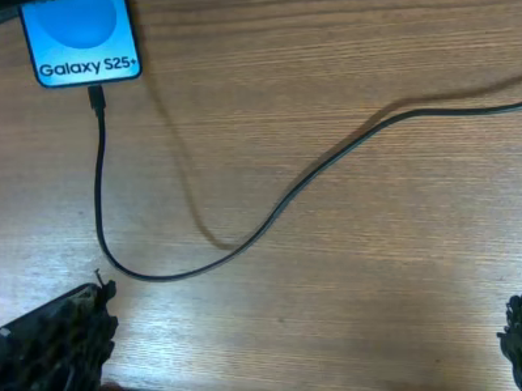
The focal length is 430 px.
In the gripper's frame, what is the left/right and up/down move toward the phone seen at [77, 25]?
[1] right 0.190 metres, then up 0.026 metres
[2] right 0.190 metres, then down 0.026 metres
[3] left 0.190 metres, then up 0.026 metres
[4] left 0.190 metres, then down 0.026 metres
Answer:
[3] left 0.190 metres, then up 0.026 metres
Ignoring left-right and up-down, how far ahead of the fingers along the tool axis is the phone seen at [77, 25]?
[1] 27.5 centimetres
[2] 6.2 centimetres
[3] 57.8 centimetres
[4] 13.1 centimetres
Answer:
[1] 27.5 centimetres
